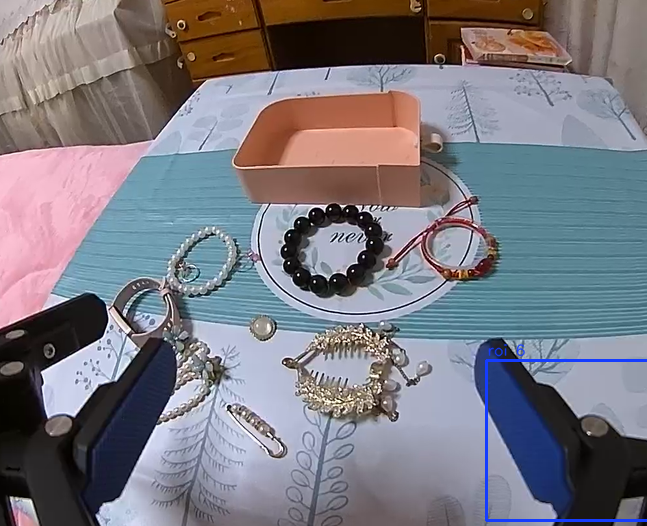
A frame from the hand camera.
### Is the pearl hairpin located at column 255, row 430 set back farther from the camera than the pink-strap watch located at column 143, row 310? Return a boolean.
False

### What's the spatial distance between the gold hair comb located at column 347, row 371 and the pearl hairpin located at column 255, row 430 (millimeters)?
76 millimeters.

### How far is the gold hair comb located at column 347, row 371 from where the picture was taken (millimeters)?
270 millimeters.

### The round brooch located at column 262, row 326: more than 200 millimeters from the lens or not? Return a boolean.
True

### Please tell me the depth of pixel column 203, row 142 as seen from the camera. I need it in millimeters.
489 millimeters.

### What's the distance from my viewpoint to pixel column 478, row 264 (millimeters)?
291 millimeters.

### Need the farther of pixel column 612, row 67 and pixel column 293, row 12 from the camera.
Pixel column 293, row 12.

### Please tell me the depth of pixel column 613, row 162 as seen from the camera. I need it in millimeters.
340 millimeters.

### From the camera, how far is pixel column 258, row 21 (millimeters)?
1059 millimeters.

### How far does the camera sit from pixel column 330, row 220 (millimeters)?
358 millimeters.

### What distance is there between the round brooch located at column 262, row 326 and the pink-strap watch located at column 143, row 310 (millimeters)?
121 millimeters.

